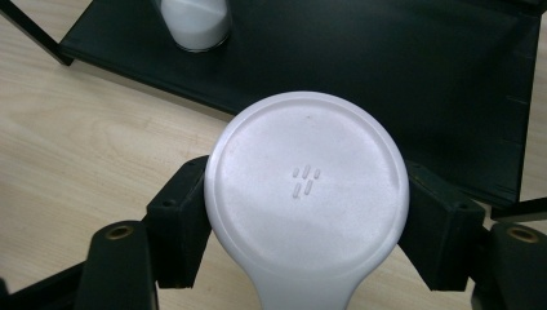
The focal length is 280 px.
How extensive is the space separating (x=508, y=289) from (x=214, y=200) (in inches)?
2.56

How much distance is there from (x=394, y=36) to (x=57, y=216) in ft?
1.027

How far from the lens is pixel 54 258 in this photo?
0.202m

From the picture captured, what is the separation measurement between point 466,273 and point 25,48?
369 millimetres

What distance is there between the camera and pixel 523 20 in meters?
0.247

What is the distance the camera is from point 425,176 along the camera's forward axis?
0.081 metres

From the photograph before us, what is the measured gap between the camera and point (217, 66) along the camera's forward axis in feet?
0.794

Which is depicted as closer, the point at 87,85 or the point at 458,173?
the point at 458,173

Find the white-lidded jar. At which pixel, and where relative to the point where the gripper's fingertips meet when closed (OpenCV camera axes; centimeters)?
(307,187), offset (0.0, 0.0, -3.7)

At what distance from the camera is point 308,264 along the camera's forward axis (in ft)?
0.224

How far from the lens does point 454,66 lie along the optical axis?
235 millimetres

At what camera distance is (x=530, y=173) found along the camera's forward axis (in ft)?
0.713

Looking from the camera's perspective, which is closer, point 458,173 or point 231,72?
point 458,173

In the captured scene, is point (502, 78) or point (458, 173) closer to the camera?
point (458, 173)

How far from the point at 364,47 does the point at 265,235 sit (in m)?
0.223

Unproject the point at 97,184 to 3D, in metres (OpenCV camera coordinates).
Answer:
(-0.138, 0.022, 0.220)

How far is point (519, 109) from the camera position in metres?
0.222

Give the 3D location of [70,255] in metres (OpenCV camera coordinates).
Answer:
(-0.148, 0.072, 0.203)
